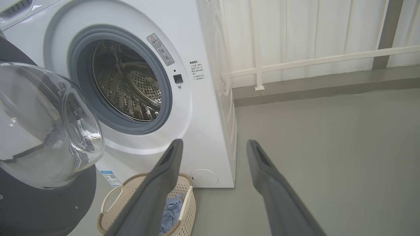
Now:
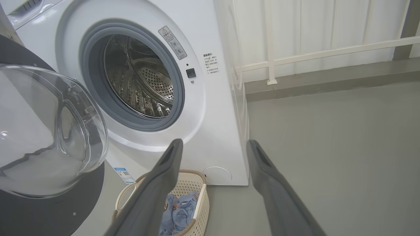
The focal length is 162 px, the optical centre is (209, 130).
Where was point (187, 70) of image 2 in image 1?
[175, 76]
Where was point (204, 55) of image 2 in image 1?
[190, 63]
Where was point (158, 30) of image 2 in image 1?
[147, 38]
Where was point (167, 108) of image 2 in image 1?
[156, 112]
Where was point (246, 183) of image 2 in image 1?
[232, 185]
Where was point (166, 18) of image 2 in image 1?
[154, 26]
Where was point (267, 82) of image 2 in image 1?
[255, 88]
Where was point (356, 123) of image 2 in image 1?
[337, 128]
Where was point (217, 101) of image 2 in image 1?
[203, 106]
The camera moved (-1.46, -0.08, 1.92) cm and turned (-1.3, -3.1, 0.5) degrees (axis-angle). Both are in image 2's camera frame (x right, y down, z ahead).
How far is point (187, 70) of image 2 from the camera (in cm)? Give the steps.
Same point in image 1: (175, 76)
Lens distortion: small
Without the rotation = (175, 76) rotated by (1.3, 3.1, -0.5) degrees = (183, 73)
Disparity in x = 183 − 187 = -4 px, too small to triangulate
Estimated depth ≈ 42.4 cm
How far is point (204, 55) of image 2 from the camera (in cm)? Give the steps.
Same point in image 1: (190, 63)
Lens distortion: small
Without the rotation = (190, 63) rotated by (1.3, 3.1, -0.5) degrees = (198, 59)
Disparity in x = 198 − 204 = -6 px, too small to triangulate
Estimated depth ≈ 37.9 cm
